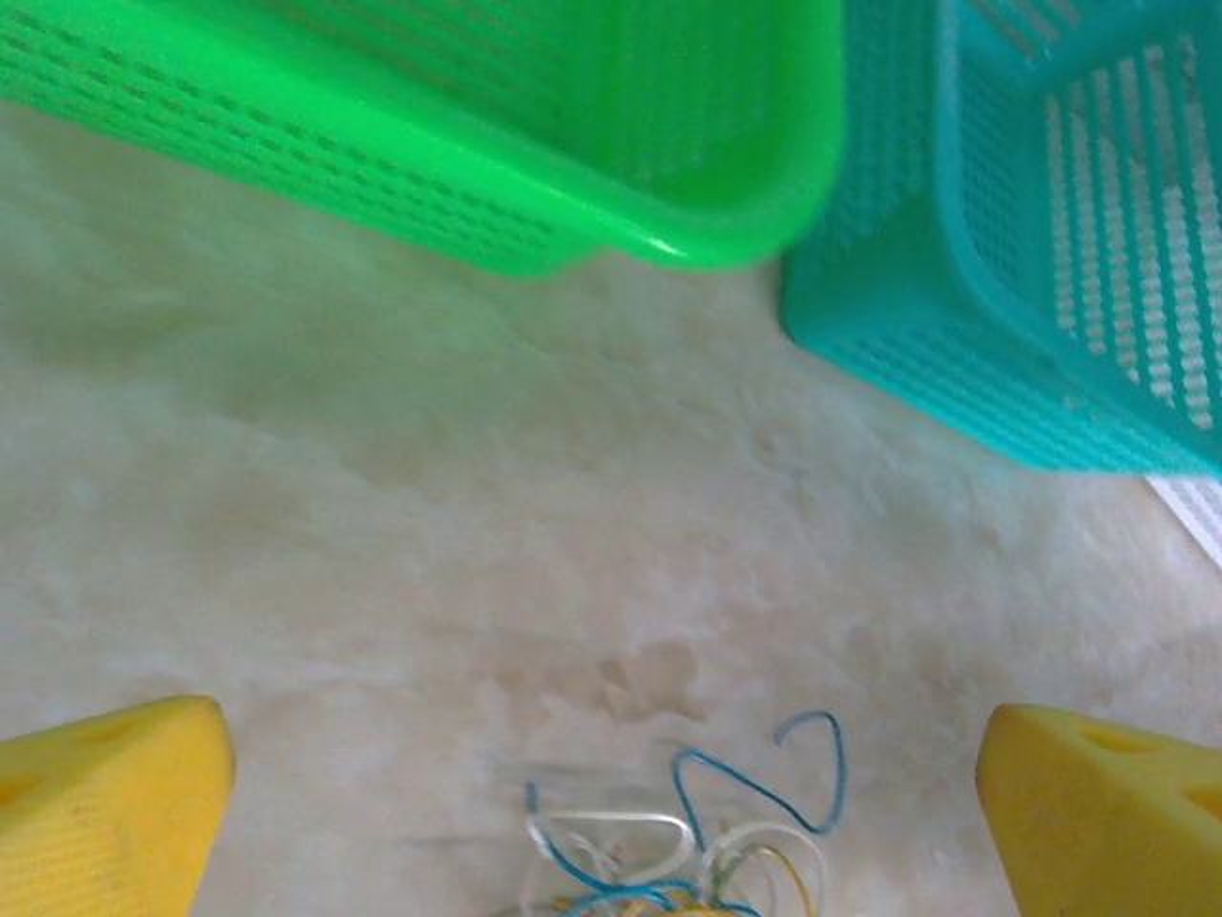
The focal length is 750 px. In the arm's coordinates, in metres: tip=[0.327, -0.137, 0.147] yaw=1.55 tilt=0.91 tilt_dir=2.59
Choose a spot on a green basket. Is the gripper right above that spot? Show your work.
Green basket: pixel (510, 134)
Where the gripper would land: (331, 712)
Error right in the image ≈ -0.001 m
Error up in the image ≈ 0.115 m
Image right, in the arm's axes = (cos(yaw), sin(yaw)) = (cos(1.55), sin(1.55)) = (0.021, 1.000)
Image up, in the arm's axes = (-sin(yaw), cos(yaw)) = (-1.000, 0.021)
Move = error right * image right + error up * image up = -0.001 * (0.021, 1.000) + 0.115 * (-1.000, 0.021) = (-0.115, 0.001) m
Goal = tip + move = (0.327, -0.137) + (-0.115, 0.001) = (0.212, -0.136) m
Length of the move = sqrt((-0.115)^2 + 0.001^2) = 0.115 m
Lined up (within 0.02 m)? 0.115 >= 0.02, so no
